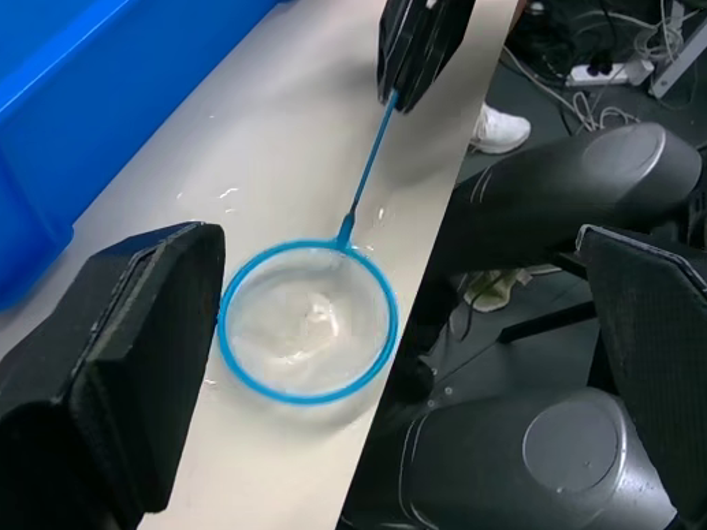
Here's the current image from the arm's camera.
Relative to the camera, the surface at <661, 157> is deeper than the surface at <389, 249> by 15.0 cm.
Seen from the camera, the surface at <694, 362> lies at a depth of 6.6 cm.
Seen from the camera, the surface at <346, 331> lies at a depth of 23.1 cm.
